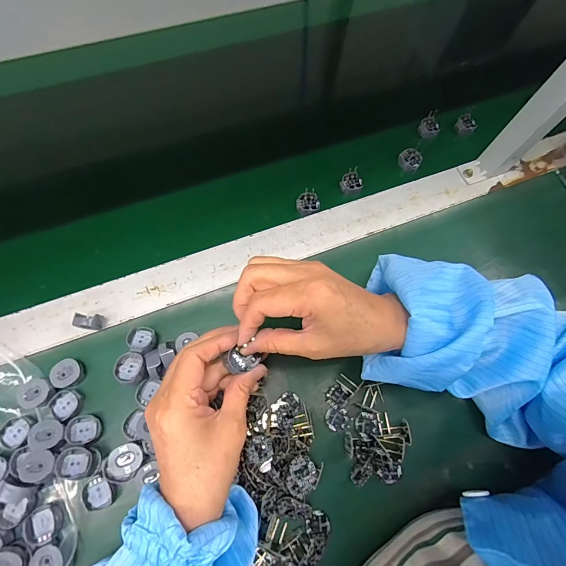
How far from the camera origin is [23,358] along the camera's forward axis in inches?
13.62

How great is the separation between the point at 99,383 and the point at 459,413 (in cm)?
36.6

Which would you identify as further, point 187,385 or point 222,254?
point 222,254

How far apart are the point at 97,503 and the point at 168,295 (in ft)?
0.656

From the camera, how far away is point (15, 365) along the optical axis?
341 mm

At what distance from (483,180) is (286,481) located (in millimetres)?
428

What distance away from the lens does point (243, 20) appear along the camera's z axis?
816mm

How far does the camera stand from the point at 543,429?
0.979ft

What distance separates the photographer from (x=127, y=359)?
0.339m

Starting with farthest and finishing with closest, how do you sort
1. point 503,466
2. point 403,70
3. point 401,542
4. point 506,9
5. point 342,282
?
point 403,70 → point 506,9 → point 503,466 → point 401,542 → point 342,282

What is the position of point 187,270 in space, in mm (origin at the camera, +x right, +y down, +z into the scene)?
(-107, -14, 391)

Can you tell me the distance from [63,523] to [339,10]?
847 mm

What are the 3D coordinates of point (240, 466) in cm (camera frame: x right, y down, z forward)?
(-3.8, 16.5, 31.3)

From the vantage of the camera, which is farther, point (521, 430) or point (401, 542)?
point (521, 430)

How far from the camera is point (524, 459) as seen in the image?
344 mm

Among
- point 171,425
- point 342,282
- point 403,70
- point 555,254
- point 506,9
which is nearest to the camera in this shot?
point 171,425

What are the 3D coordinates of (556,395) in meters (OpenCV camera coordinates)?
(0.216, 0.089, 0.276)

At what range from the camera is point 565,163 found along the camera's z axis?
45.6 centimetres

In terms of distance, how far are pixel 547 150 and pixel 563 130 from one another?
0.027 m

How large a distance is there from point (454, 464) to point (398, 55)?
105.6 cm

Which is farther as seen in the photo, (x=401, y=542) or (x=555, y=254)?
(x=555, y=254)

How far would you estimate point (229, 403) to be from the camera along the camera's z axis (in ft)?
0.878

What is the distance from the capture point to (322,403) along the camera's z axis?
355mm
